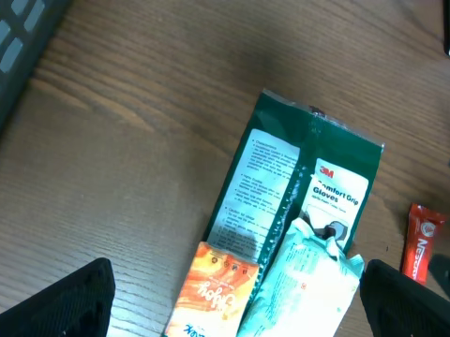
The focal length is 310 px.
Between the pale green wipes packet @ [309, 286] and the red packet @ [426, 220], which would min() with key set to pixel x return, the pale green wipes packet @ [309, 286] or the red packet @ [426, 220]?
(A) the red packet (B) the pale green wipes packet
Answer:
B
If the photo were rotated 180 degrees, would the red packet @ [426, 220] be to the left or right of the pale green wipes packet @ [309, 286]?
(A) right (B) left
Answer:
B
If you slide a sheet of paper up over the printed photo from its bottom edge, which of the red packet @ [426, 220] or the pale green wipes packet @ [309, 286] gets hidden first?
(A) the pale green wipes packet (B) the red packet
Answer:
A
